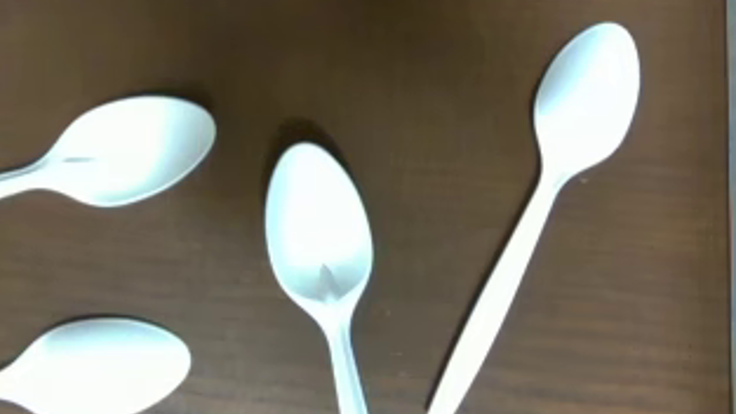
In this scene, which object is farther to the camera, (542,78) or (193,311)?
(542,78)

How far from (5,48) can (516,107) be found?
0.196 metres

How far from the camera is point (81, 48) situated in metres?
0.284

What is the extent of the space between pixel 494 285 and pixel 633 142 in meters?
0.079

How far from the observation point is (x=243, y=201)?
0.935 ft

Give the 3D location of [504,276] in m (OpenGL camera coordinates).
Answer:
(0.051, -0.026, -0.291)

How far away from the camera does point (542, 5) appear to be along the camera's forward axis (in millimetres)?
304

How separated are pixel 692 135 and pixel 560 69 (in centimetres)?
5.8

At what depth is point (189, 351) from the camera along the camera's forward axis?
0.278 m

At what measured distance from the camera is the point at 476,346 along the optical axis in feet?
0.942

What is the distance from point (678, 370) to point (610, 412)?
0.101 feet

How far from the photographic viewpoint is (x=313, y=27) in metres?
0.294

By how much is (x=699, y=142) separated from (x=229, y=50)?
0.186 meters

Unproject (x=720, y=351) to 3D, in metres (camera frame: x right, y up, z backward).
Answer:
(0.133, -0.055, -0.298)

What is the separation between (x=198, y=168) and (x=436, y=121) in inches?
3.62

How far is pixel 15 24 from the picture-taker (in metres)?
0.283

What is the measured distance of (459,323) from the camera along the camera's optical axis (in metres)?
0.289

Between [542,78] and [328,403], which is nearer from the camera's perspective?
[328,403]

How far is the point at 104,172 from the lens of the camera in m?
0.273

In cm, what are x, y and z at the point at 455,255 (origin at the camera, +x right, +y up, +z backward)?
(3.2, -1.8, -29.1)
